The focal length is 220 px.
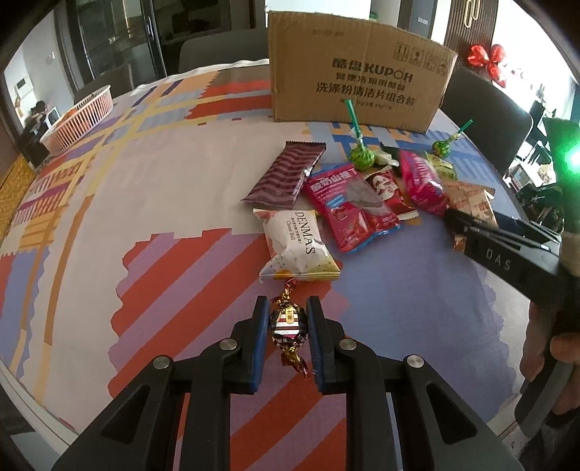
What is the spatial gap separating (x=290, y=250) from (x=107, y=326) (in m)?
0.160

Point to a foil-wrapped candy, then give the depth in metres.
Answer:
[288, 322], 0.109 metres

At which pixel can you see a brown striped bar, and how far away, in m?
(286, 174), 0.186 m

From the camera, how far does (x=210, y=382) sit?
0.180 feet

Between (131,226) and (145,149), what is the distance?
0.142 metres

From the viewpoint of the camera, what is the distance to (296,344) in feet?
0.354

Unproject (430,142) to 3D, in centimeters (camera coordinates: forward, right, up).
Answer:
(25.2, 21.0, 15.2)

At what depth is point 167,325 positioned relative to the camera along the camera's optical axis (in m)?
0.133

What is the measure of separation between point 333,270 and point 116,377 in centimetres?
17.8

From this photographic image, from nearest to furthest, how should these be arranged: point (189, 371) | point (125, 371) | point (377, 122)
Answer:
1. point (189, 371)
2. point (125, 371)
3. point (377, 122)

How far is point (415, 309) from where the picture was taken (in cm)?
13.8

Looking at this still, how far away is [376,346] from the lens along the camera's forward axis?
0.127 m

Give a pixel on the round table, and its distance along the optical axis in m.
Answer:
(145, 188), 0.201 m

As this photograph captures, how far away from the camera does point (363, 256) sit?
0.160m

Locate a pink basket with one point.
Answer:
[78, 121]

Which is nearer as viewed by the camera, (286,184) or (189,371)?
(189,371)

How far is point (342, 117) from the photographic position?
9.90 inches

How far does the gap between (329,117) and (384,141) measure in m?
0.077

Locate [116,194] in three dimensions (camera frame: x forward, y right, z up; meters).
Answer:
(0.201, -0.201, 0.062)

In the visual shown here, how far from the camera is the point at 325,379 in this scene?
2.43 inches

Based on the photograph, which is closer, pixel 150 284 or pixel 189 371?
pixel 189 371
